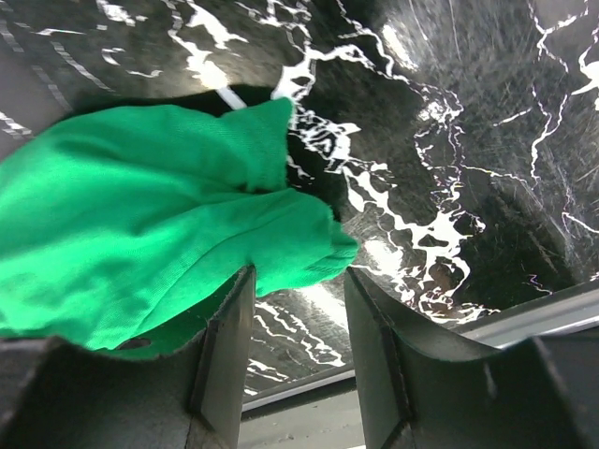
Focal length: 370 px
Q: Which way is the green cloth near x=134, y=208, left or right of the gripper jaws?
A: left
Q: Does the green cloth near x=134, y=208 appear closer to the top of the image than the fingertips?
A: yes
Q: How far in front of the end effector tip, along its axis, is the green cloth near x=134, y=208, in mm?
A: 27
